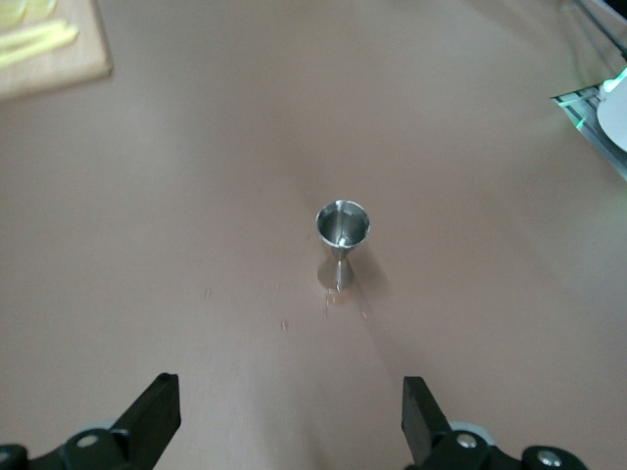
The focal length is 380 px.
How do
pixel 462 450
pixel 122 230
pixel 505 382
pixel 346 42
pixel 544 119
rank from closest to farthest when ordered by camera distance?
pixel 462 450 < pixel 505 382 < pixel 122 230 < pixel 544 119 < pixel 346 42

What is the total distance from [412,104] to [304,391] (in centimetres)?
43.0

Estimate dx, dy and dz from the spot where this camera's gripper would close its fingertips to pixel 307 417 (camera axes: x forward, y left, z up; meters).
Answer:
(0.194, -0.001, -0.107)

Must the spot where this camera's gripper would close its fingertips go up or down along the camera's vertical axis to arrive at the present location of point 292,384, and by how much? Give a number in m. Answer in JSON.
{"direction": "down", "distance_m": 0.081}

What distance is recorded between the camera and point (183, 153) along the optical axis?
1.672ft

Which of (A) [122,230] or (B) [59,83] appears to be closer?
(A) [122,230]

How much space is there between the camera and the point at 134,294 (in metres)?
0.41

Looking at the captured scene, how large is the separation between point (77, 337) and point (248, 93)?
0.39m

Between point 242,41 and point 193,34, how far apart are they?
0.280 ft

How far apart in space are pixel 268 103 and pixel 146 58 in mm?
224

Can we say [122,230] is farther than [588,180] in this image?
No

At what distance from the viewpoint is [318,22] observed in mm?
658

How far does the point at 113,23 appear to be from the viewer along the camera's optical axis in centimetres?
64.2

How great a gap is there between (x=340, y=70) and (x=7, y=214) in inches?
19.58

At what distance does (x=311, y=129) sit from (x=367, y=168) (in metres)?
0.10

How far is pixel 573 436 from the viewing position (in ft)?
1.16

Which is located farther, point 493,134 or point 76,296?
point 493,134

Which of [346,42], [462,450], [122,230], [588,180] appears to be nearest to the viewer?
[462,450]

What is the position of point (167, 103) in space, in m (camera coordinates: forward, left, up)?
(0.554, 0.220, 0.200)

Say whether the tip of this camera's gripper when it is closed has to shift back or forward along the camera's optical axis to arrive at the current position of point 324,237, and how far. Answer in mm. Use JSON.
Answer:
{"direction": "forward", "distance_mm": 196}

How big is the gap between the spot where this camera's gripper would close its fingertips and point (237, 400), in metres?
0.23

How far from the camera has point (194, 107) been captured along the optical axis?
55.2 cm

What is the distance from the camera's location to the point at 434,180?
49.7cm

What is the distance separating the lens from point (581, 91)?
58.7cm

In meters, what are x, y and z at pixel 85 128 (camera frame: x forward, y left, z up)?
(0.526, 0.323, 0.154)

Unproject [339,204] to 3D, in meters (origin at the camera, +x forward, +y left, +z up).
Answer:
(0.353, -0.021, 0.032)

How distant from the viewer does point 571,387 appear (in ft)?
1.23
